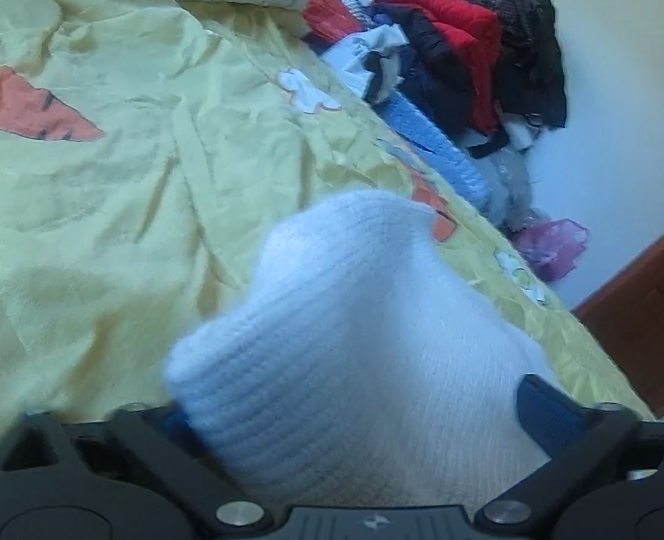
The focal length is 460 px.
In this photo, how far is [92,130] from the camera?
0.602ft

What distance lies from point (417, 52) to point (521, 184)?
2.190 ft

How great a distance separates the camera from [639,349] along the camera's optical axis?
202.0 centimetres

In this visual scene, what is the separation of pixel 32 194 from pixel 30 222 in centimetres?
1.5

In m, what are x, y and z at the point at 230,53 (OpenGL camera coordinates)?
(-0.074, 0.152, -0.292)

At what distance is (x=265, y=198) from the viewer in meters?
0.230

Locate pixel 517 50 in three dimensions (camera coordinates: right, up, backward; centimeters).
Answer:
(69.9, 85.1, -151.2)

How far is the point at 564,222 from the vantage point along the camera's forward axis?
177.7 centimetres

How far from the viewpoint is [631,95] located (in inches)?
68.30

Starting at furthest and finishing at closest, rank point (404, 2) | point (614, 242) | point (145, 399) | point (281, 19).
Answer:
point (614, 242) > point (404, 2) > point (281, 19) > point (145, 399)

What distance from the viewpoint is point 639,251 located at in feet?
6.287

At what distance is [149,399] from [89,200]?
83 mm

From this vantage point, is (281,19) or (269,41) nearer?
(269,41)

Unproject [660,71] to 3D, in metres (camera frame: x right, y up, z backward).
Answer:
(1.567, 0.976, -1.632)

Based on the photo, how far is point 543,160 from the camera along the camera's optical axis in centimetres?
200.4

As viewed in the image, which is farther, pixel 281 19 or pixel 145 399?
pixel 281 19

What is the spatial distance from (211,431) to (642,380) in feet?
8.742

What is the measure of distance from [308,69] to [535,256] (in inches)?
63.13

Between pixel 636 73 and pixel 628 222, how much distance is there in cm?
75.6

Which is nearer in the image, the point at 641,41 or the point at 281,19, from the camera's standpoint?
the point at 281,19

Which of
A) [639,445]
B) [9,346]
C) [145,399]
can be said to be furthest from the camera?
[145,399]

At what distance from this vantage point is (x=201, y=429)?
0.104 meters

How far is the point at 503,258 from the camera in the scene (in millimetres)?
517
